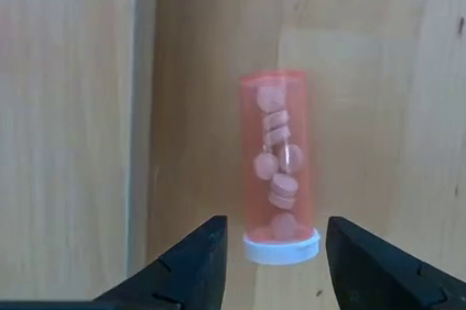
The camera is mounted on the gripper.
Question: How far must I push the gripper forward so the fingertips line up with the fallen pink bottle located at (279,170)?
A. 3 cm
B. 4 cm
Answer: A.

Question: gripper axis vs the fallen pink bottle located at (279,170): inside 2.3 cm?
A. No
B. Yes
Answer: B.

